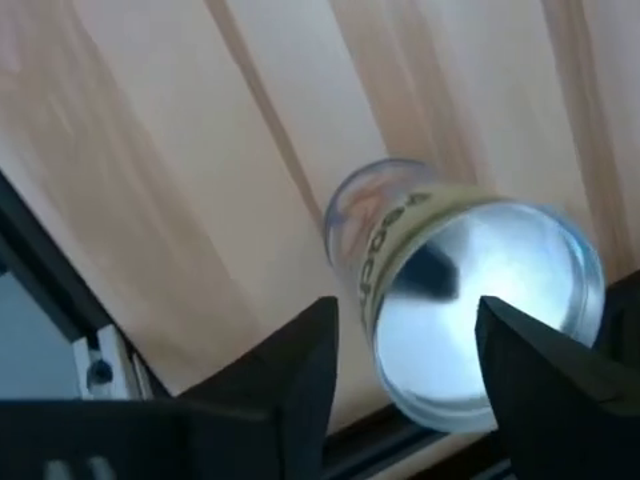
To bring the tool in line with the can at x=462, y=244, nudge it right.
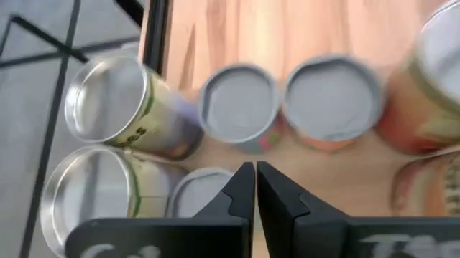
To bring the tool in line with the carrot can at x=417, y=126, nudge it right.
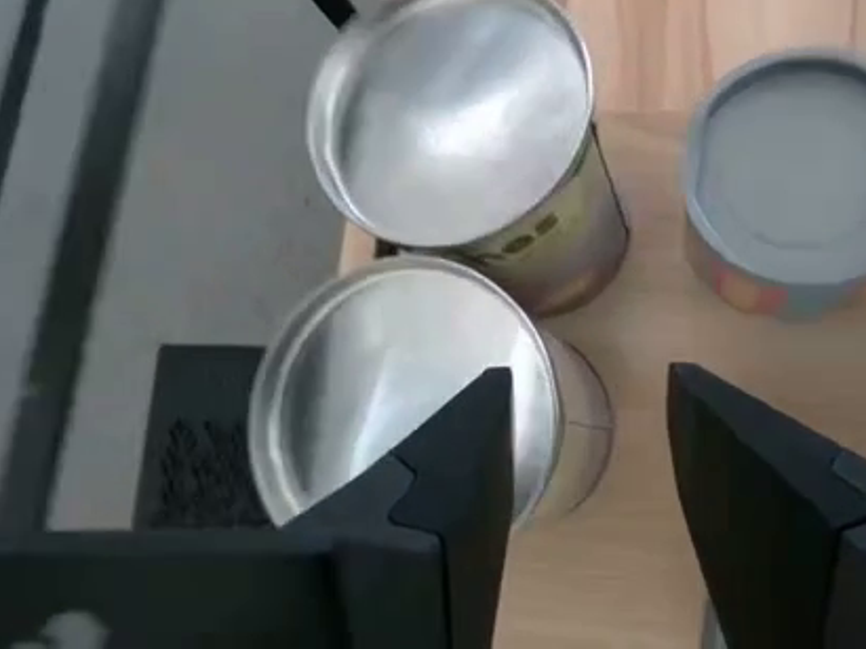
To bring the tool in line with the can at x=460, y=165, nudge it left.
